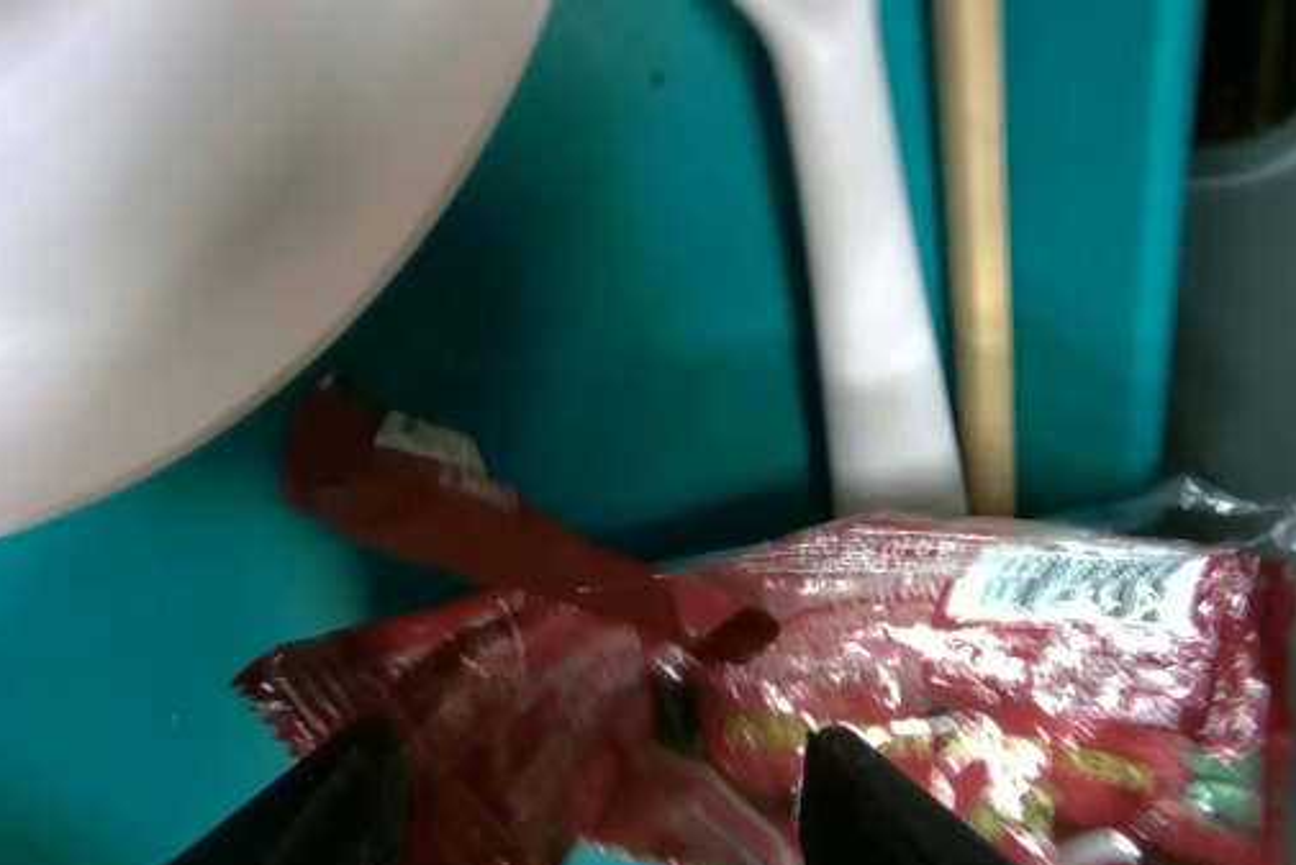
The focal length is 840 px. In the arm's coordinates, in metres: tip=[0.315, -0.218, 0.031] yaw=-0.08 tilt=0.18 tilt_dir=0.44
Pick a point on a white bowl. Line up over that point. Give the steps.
White bowl: pixel (116, 188)
Where the gripper would land: (593, 742)
Offset right in the image ≈ -0.050 m
Offset up in the image ≈ 0.060 m
Image right, in the arm's axes = (cos(yaw), sin(yaw)) = (cos(-0.08), sin(-0.08)) = (0.997, -0.080)
Image up, in the arm's axes = (-sin(yaw), cos(yaw)) = (0.080, 0.997)
Move = offset right · image right + offset up · image up = -0.050 · (0.997, -0.080) + 0.060 · (0.080, 0.997) = (-0.045, 0.064) m
Target = tip + move = (0.315, -0.218) + (-0.045, 0.064) = (0.270, -0.154) m
Distance to move = √((-0.045)² + 0.064²) = 0.078 m
Lined up already (within 0.02 m)? 0.078 ≥ 0.02, so no
